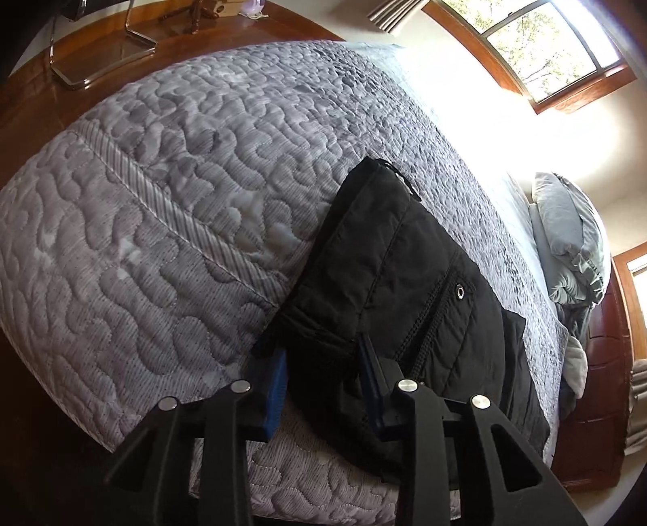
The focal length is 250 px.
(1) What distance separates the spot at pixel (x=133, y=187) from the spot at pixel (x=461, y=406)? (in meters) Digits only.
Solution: 0.199
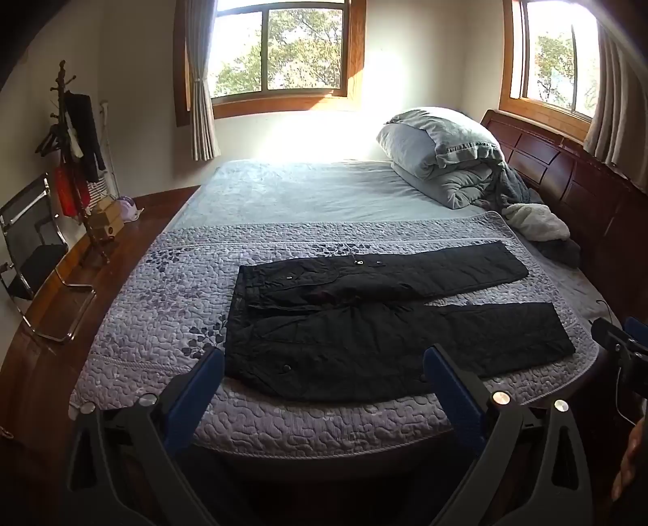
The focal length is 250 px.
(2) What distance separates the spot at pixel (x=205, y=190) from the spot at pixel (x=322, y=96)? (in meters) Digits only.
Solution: 1.366
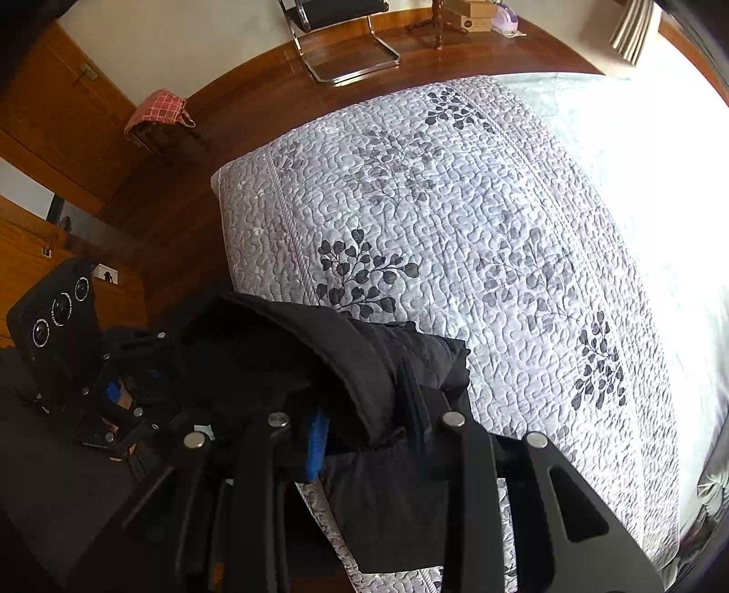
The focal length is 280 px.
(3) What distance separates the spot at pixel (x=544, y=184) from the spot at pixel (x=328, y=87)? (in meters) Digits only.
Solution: 1.409
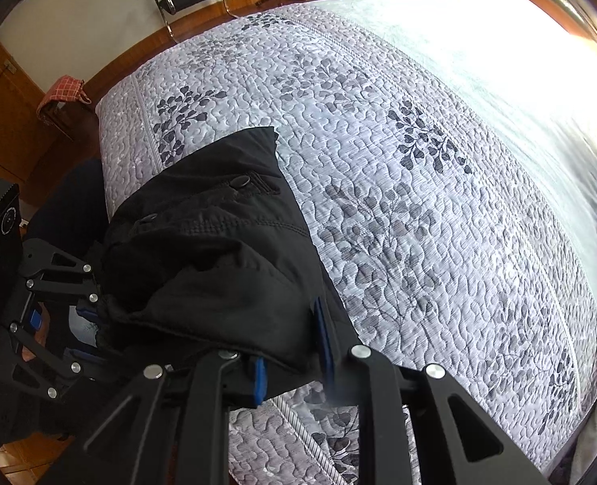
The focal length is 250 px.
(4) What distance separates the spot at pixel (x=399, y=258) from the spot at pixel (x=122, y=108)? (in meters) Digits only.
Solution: 0.690
